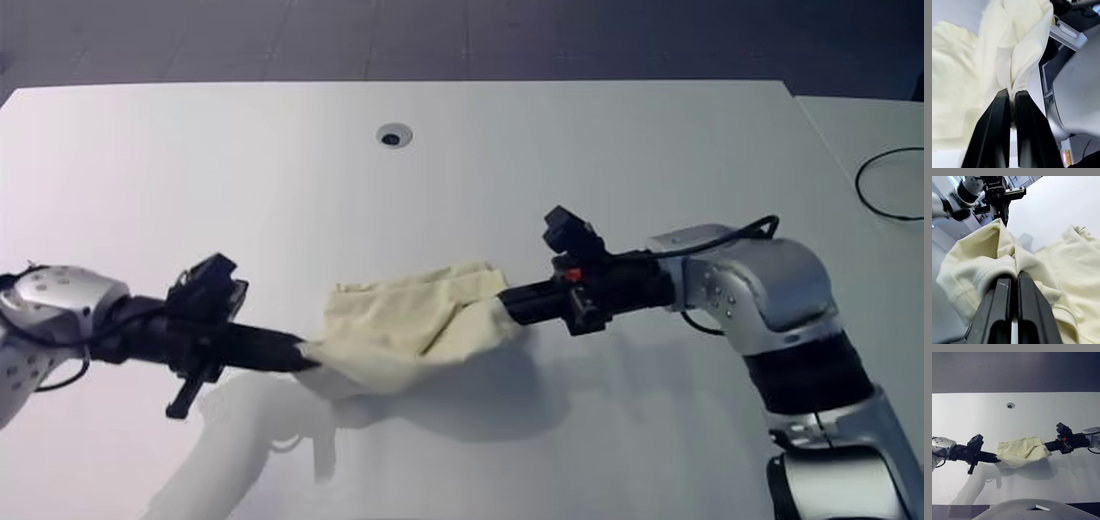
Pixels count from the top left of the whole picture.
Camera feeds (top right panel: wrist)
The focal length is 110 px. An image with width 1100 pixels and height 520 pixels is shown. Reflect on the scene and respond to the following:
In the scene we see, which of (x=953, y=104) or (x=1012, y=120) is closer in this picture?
(x=1012, y=120)

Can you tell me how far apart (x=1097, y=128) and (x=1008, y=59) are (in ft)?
0.569

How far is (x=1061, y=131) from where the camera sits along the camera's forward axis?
0.254 m

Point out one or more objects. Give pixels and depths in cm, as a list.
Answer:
- T-shirt [1010,52]: 10.8 cm

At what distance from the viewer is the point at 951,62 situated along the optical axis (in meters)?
0.239

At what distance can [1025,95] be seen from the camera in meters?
0.077

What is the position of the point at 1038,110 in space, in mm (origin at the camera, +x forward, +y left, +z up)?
(65, -14, -17)

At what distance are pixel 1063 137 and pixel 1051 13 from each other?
271 mm

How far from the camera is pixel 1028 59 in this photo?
90 millimetres

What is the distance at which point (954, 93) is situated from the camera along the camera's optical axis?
202mm

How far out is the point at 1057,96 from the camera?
0.251 m

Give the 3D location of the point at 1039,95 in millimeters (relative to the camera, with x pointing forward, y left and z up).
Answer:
(283, -64, -32)

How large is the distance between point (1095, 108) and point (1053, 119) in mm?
115

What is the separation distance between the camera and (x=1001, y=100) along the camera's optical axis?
2.81 inches

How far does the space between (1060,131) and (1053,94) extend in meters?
0.094

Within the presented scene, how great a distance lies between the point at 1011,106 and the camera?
0.079 meters

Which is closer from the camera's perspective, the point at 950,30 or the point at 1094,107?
the point at 1094,107

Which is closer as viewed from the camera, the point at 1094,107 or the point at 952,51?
the point at 1094,107
